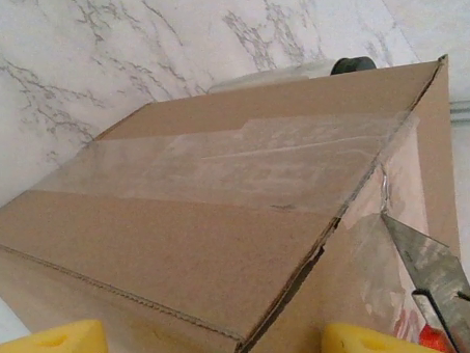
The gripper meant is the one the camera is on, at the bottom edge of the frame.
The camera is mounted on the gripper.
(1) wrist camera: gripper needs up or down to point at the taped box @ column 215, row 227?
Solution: up
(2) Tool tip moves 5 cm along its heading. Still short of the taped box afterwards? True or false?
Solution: false
